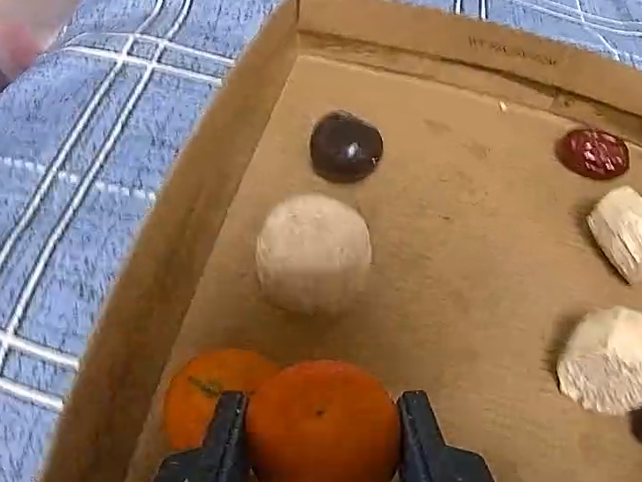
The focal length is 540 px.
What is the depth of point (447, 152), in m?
0.220
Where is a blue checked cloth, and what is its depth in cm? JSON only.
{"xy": [10, 235], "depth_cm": 17.5}
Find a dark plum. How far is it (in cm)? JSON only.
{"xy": [346, 147], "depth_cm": 19.4}
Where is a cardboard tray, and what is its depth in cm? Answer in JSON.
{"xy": [496, 49], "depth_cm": 22.3}
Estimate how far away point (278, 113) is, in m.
0.225
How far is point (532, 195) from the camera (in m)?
0.212
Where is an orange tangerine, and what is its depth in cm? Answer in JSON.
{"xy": [324, 434], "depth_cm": 10.1}
